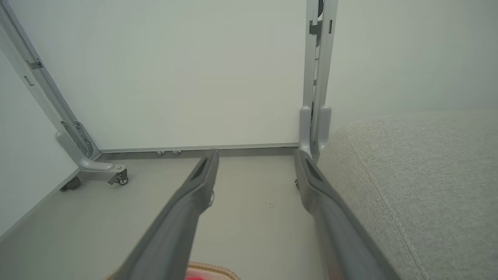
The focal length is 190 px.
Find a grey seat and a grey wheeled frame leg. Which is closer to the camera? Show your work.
Grey seat: pixel (409, 165), depth ≈ 25.2 cm
Grey wheeled frame leg: pixel (88, 165), depth ≈ 76.8 cm
Depths: 25.2 < 76.8
Answer: grey seat
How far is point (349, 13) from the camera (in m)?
0.52
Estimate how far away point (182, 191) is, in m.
0.08
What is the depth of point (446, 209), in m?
0.19
